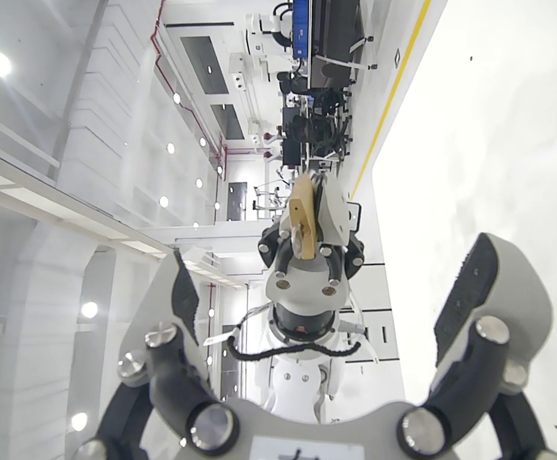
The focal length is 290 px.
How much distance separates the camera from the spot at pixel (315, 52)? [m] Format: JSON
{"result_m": 3.038}
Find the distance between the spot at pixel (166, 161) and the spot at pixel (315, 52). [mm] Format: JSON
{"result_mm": 3623}
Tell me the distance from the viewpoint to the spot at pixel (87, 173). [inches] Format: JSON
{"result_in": 148.5}
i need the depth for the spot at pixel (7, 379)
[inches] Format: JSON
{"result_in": 109.2}
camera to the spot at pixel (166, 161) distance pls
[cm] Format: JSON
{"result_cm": 556.5}
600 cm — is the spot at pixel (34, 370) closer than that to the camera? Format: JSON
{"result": true}
